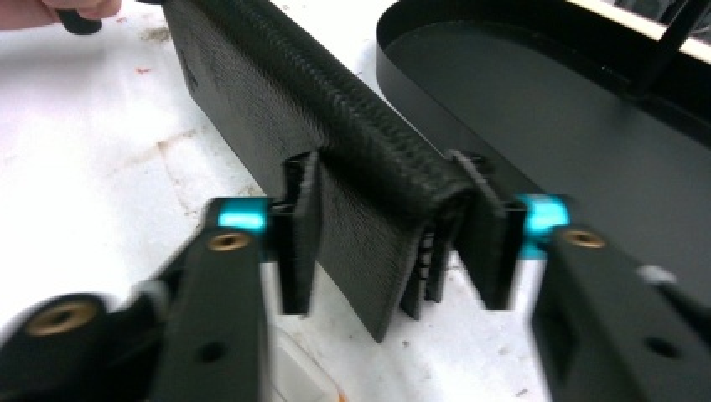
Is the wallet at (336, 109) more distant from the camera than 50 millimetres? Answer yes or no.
Yes
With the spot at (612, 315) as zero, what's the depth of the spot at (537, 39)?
229 millimetres
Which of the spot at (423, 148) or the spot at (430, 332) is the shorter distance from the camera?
The spot at (423, 148)
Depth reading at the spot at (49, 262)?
169 millimetres
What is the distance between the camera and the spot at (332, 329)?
147 millimetres
